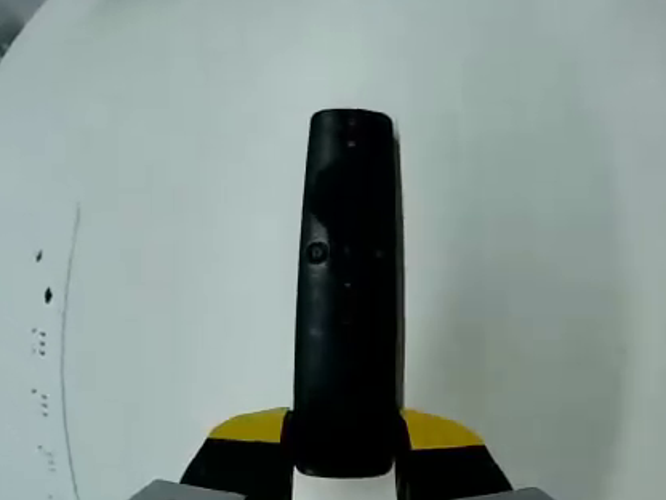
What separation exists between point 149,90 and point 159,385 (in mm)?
193

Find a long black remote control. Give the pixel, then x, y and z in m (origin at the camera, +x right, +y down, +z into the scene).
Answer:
(349, 287), at (0.006, 0.014, 0.124)

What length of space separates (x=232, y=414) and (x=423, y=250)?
0.11 meters

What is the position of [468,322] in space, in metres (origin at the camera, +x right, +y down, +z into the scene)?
(0.056, 0.031, 0.132)

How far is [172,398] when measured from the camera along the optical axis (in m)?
0.14

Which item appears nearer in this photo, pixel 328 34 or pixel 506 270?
pixel 506 270

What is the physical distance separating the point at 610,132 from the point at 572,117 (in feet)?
0.09

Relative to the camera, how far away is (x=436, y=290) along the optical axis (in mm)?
138

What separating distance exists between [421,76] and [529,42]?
85 millimetres

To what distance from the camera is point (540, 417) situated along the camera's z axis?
0.383 ft

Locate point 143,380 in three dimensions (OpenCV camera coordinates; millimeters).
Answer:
(-100, 69, 149)

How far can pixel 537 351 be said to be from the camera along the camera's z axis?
0.12m

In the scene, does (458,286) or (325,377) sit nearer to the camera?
(325,377)

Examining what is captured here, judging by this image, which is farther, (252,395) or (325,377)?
(252,395)

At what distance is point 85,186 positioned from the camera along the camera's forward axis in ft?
0.62

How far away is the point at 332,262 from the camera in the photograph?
0.12 metres

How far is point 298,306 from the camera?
125 mm

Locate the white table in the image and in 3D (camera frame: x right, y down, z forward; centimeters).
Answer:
(572, 231), at (11.3, -0.8, 13.2)

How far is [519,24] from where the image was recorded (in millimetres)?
163
